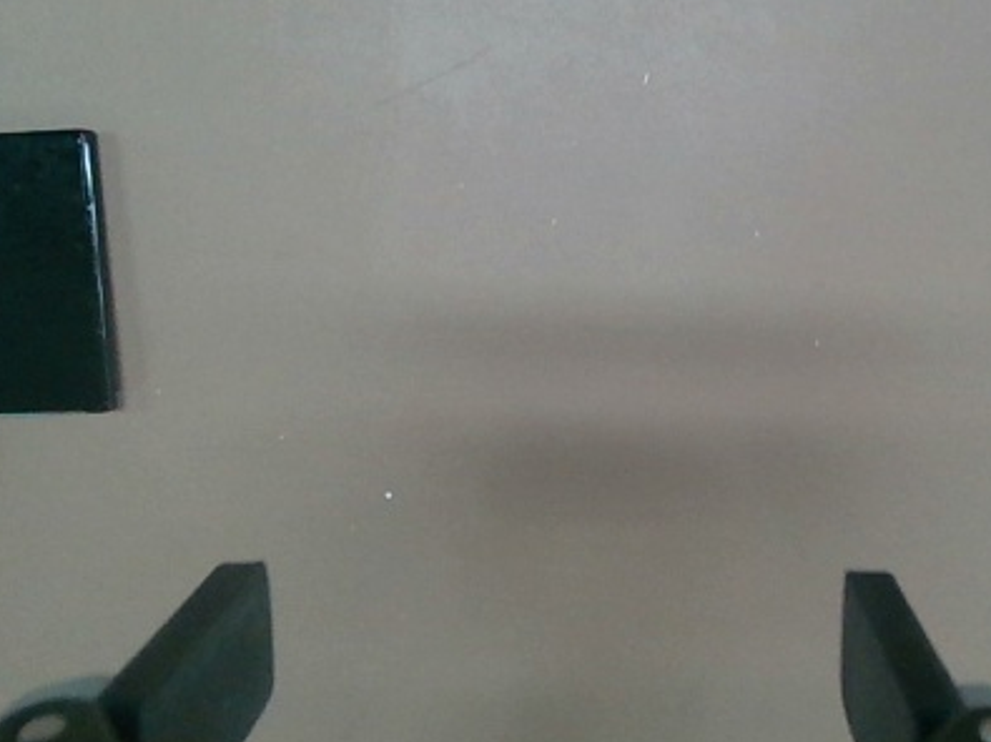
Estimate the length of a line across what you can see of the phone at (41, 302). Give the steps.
Actual size ≈ 15.5 cm
Opposite edges: (26, 134), (51, 411)
Size in the image = √((51 − 26)² + (411 − 134)²) = 278 px
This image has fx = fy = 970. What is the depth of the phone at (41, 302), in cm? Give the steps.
Distance = focal length × actual size ÷ size in the image = 970 × 15.5 ÷ 278 = 54.1 cm
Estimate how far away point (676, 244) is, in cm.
54.3
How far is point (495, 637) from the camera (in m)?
0.563
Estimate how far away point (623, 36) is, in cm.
53.2
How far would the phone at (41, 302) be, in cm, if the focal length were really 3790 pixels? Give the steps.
Distance = focal length × actual size ÷ size in the image = 3790 × 15.5 ÷ 278 = 211.3 cm
